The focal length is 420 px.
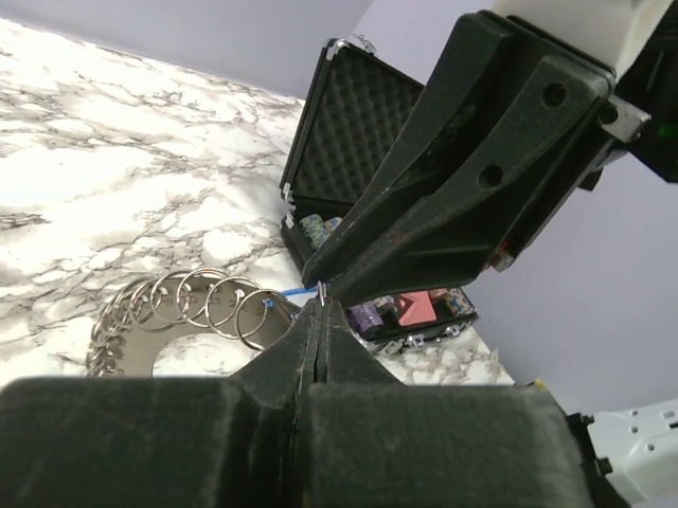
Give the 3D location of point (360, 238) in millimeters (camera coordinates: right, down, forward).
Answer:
(8, -8, 173)

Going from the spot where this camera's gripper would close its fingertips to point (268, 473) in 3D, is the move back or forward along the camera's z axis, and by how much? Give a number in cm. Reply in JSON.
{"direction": "back", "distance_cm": 9.4}

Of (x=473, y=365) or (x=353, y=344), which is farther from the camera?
(x=473, y=365)

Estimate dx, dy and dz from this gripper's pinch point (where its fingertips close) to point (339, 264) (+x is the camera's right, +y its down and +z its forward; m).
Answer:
(0.005, -0.017, 0.025)

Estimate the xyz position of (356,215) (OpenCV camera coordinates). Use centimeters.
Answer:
(0.6, -1.8, 16.7)

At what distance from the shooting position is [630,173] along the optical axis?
1.926 feet

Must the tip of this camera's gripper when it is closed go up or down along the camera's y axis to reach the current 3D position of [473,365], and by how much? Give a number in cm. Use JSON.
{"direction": "down", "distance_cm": 14.5}

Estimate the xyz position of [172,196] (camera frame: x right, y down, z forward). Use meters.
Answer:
(-0.196, -0.072, 0.477)

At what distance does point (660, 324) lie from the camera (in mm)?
587

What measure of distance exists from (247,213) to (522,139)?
17.37 inches

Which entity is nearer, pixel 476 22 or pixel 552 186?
pixel 476 22

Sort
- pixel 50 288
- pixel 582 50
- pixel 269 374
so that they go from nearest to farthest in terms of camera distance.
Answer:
1. pixel 269 374
2. pixel 582 50
3. pixel 50 288

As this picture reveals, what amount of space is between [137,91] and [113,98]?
49 mm

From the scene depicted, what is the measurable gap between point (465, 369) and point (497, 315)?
0.167 meters

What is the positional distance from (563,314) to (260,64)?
70.2 cm

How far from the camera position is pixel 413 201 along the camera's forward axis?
17.7 cm

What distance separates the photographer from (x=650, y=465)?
0.336 metres

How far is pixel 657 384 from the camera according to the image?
1.968ft

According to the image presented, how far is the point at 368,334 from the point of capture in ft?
1.545

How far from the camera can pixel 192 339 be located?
374 millimetres

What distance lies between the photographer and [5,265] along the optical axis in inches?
12.55

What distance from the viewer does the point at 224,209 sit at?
518 millimetres

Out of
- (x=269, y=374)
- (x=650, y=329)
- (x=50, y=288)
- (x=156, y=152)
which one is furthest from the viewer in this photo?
(x=650, y=329)

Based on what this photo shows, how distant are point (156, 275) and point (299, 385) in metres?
0.360

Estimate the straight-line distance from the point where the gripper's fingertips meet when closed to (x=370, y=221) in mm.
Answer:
43

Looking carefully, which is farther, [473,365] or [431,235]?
[473,365]

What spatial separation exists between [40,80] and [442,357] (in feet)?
2.009
